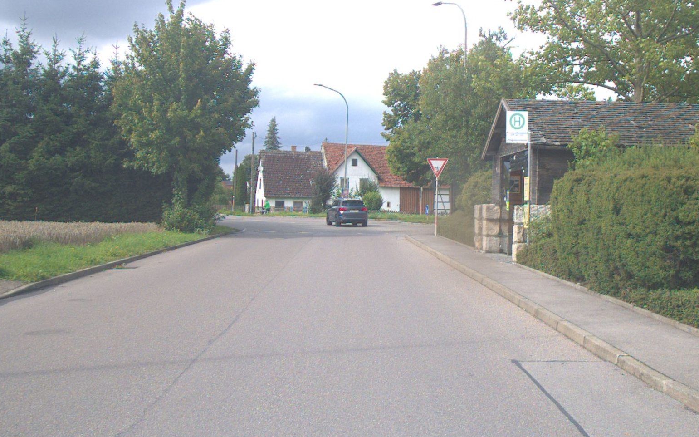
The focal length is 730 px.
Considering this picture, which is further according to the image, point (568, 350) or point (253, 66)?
point (253, 66)

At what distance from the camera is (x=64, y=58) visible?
35.9m

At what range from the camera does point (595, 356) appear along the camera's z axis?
284 inches

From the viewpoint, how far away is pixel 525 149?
17.2 m

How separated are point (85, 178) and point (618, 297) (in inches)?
1178

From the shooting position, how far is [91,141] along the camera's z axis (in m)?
34.5

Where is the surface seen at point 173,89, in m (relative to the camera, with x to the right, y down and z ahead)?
(-7.65, -5.37, 32.31)

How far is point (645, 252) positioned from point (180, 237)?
2016cm

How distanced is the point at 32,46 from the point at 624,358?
34.3 meters

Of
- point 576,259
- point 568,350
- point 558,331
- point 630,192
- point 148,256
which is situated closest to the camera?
point 568,350

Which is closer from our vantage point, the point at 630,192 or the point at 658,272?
the point at 658,272

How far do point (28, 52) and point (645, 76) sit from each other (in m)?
27.2

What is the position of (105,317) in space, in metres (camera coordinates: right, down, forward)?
(-3.21, 1.25, 9.89)

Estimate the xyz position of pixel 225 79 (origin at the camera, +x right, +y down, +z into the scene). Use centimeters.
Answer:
(-545, -585, 3246)

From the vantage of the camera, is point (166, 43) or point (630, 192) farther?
point (166, 43)

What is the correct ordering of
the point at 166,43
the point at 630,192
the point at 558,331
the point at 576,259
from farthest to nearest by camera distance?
the point at 166,43 → the point at 576,259 → the point at 630,192 → the point at 558,331

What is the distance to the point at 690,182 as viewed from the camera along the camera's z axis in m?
8.23

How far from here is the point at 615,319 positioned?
8.77 m

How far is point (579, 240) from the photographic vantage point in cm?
1161

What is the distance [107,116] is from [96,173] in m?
2.73

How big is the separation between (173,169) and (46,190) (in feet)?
21.7

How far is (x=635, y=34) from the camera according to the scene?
75.4 ft

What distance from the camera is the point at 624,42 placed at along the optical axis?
78.5 ft
